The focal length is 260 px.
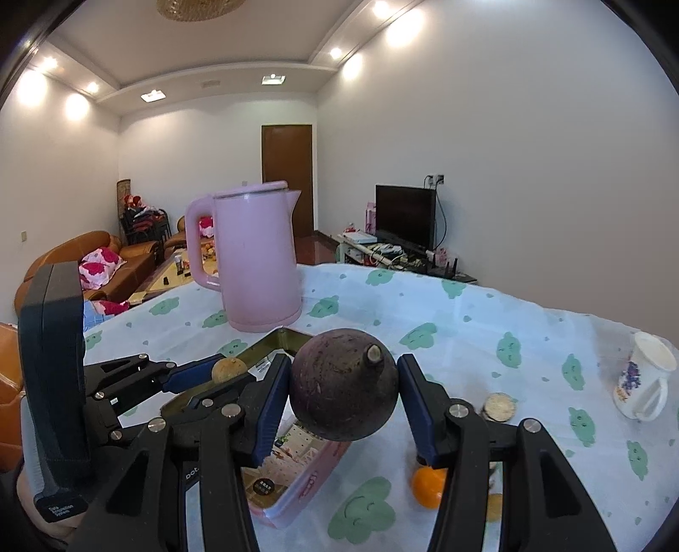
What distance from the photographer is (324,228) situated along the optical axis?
4.10 meters

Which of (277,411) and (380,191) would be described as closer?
(277,411)

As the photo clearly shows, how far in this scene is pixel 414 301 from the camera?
0.42 meters

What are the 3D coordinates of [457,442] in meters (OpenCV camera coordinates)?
(0.033, 0.044, 0.062)

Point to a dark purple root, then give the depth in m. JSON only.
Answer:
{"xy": [344, 384], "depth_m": 0.091}

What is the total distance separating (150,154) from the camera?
9.594 feet

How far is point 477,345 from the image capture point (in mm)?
351

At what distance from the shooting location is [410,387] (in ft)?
0.30

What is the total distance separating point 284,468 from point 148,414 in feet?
0.60

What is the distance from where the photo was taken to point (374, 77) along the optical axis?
2.04 m

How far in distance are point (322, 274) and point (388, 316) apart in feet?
0.52

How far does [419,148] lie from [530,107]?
1035mm

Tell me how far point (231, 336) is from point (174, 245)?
3220mm

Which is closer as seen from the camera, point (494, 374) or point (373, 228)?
point (494, 374)

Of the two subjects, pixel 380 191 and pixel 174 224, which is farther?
pixel 174 224

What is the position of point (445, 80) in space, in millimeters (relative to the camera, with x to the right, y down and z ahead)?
(739, -1527, 1300)

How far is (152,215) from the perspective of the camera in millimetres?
2961

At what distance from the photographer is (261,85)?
304.9 centimetres
